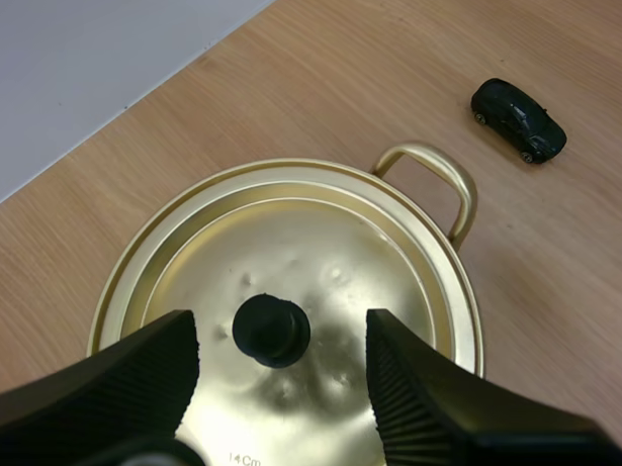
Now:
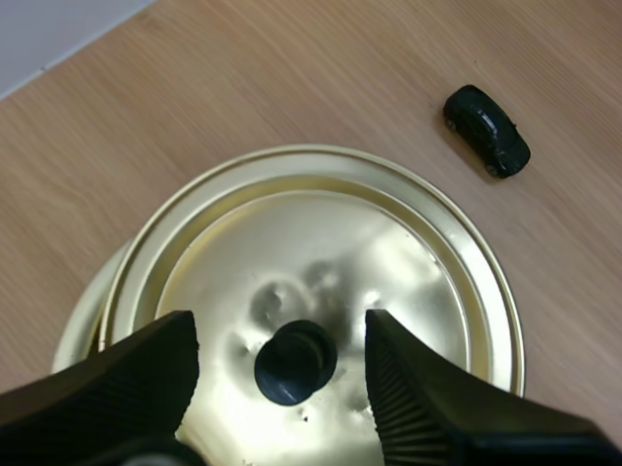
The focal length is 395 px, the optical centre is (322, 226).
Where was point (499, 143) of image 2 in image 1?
[530, 128]
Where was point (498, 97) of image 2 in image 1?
[528, 90]
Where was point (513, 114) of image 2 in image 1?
[546, 104]
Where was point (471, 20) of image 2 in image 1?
[495, 26]
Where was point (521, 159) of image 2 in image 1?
[556, 142]
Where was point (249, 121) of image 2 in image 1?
[289, 133]
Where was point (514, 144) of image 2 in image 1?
[546, 128]
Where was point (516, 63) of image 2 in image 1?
[545, 57]
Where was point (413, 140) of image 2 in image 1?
[443, 136]
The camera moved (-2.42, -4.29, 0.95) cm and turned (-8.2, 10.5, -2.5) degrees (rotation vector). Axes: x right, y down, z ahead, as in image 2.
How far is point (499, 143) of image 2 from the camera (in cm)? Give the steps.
Same point in image 1: (530, 128)
Lens distortion: small
Corrected for the turn = (530, 128) rotated by (8.2, -10.5, 2.5) degrees = (456, 83)
Parallax in y = 83 − 143 = -60 px
Pixels from centre = 83 − 226 = -143 px
Depth = (focal length × move down − pixels from centre × move ahead) / parallax = (395 × (-4.29) − (-143) × 0.95) / (-60) = (-1694.55 − (-135.85)) / (-60) = -1558.7 / (-60) = 26.0 cm
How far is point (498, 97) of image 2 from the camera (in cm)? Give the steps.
Same point in image 1: (528, 90)
Lens distortion: small
Corrected for the turn = (528, 90) rotated by (8.2, -10.5, 2.5) degrees = (459, 44)
Parallax in y = 44 − 97 = -53 px
Pixels from centre = 44 − 226 = -182 px
Depth = (focal length × move down − pixels from centre × move ahead) / parallax = (395 × (-4.29) − (-182) × 0.95) / (-53) = (-1694.55 − (-172.9)) / (-53) = -1521.65 / (-53) = 28.7 cm
